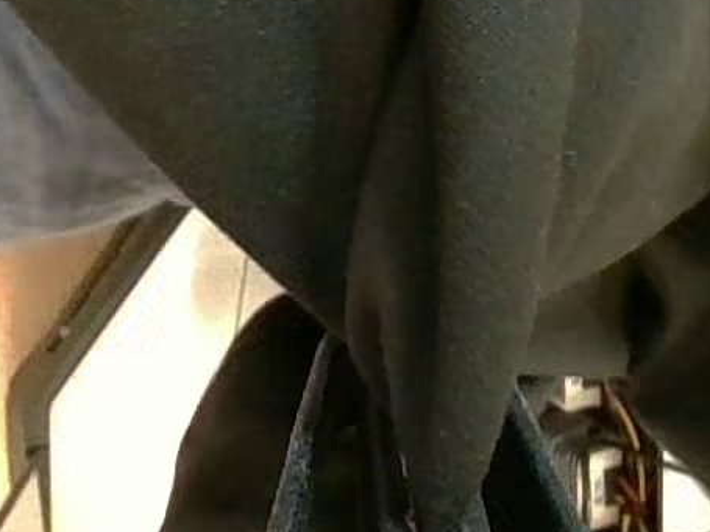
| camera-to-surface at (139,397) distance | 50 centimetres. |
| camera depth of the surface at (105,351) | 49 centimetres. |
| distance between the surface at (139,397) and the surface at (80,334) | 4 centimetres. |
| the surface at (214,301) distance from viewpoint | 50 centimetres. |
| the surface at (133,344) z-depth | 49 centimetres. |
